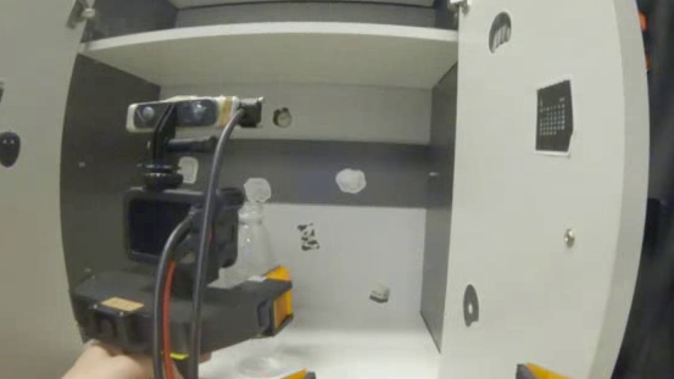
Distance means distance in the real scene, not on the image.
Question: Next, the distance between pixel (527, 51) and pixel (525, 215).
Answer: Just about 11.9 cm.

Question: Is pixel (525, 215) nearer the camera than the bottle at (255, 234) is? True or false?
Answer: True

Question: how far away is pixel (568, 166) from the camera in this shot
Answer: The camera is 16.5 cm from pixel (568, 166).

Question: Length of the straight line joining the bottle at (255, 234) and pixel (383, 139)?
Answer: That's roughly 28.4 cm.

Question: Is pixel (635, 163) or is pixel (96, 156) the farther one from the camera?
Answer: Pixel (96, 156), by depth.

